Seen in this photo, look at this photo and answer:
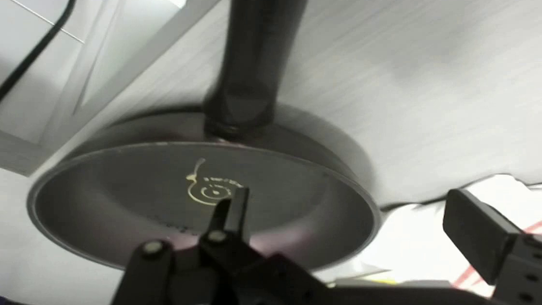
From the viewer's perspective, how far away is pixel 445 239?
365 mm

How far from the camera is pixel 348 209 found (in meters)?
0.331

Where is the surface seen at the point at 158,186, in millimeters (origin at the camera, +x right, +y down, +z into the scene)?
(-114, 34, 360)

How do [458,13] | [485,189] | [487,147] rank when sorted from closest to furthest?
[458,13] < [487,147] < [485,189]

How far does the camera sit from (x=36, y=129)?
0.420m

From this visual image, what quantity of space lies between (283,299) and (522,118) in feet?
0.934

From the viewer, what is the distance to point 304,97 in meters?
0.263

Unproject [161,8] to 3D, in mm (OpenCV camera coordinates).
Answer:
(-199, -261, 652)

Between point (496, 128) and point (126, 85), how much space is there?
0.291m

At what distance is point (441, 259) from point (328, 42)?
0.284 m

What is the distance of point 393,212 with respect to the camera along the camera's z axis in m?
0.385

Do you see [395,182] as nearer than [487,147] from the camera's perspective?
No

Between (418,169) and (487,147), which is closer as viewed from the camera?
(487,147)

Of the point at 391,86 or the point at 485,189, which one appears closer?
the point at 391,86

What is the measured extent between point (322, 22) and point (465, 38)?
0.296ft

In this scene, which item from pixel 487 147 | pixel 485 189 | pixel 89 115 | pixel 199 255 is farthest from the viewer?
pixel 485 189

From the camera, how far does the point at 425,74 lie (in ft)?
0.801

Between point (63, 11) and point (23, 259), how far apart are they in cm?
38.4

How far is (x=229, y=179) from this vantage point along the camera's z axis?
1.146 ft

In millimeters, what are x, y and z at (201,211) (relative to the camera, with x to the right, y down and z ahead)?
(-79, 67, 406)

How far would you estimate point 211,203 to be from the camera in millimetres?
392

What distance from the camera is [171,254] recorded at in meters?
0.105

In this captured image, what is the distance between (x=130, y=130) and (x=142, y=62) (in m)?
0.046
